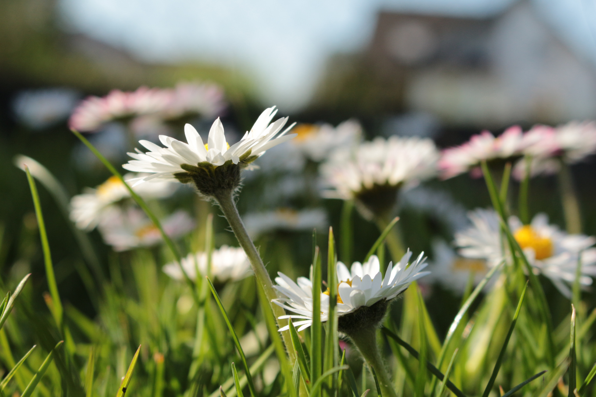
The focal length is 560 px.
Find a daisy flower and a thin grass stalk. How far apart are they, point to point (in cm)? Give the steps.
Daisy flower: at (209, 154), depth ≈ 6.7 cm
Thin grass stalk: at (525, 262), depth ≈ 7.8 cm
Offset in the image plane ≈ 4.5 cm
Depth offset = 7.8 - 6.7 = 1.1 cm
Total distance = √(offset in the image plane² + depth offset²) = √(4.5² + 1.1²) = 4.6 cm
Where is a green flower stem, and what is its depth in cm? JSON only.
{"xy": [254, 261], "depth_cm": 6.7}
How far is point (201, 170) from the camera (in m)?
0.071
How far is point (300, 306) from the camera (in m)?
0.067
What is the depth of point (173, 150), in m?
0.067
